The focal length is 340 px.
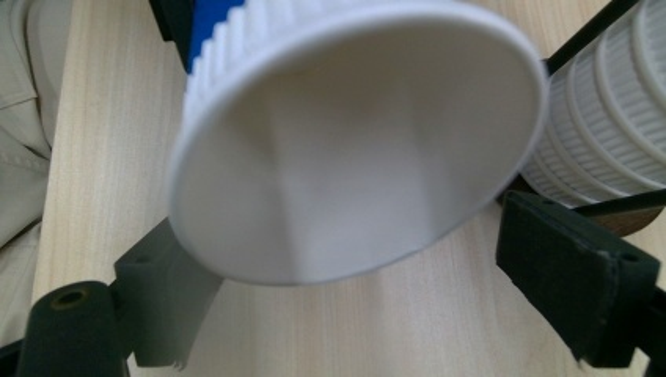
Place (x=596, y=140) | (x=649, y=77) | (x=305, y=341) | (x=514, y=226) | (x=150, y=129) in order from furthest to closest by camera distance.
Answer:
(x=150, y=129), (x=305, y=341), (x=596, y=140), (x=649, y=77), (x=514, y=226)

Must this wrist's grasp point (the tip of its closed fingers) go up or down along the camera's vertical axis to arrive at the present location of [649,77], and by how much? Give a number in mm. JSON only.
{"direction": "up", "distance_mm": 42}

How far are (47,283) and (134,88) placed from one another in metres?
0.11

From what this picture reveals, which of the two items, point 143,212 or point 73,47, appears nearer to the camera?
point 143,212

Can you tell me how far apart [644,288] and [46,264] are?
22.4 centimetres

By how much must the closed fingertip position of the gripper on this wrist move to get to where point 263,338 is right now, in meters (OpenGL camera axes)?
(-0.042, -0.066, -0.052)

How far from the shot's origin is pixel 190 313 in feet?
0.23

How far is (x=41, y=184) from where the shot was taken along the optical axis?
25.4cm

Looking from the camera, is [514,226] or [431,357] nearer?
[514,226]

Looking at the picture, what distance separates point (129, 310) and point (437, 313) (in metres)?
0.15

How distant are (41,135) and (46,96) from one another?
29mm

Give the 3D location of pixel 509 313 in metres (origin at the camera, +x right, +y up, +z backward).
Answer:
(0.091, -0.065, -0.175)

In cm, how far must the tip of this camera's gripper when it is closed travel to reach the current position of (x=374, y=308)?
8.1

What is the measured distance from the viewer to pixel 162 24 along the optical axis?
105 millimetres

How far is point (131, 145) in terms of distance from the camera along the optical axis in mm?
183

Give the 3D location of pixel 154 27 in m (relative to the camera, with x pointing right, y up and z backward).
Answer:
(-0.106, 0.096, -0.202)

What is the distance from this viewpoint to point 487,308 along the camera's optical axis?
17.4 centimetres

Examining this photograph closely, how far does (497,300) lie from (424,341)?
0.04m

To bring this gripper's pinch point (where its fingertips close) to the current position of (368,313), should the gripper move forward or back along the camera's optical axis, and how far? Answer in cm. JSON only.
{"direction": "forward", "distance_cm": 5.8}

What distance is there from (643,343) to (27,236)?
1.076 feet

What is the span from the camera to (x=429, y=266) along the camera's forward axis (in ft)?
0.58

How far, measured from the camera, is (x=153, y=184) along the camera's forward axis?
7.02 inches

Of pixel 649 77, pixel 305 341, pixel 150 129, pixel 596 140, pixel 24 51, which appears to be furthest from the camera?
pixel 24 51

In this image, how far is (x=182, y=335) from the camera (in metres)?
0.07

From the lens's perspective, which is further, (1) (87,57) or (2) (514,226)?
(1) (87,57)

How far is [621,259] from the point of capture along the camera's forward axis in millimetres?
61

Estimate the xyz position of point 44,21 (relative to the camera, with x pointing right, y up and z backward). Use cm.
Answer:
(-21.6, 12.6, -25.5)
